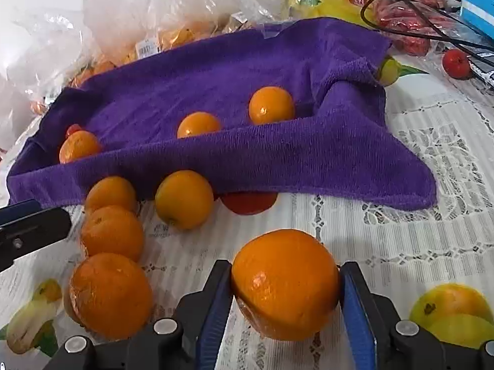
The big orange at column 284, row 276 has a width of 1.5 inches.
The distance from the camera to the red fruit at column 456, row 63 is 8.9 inches.
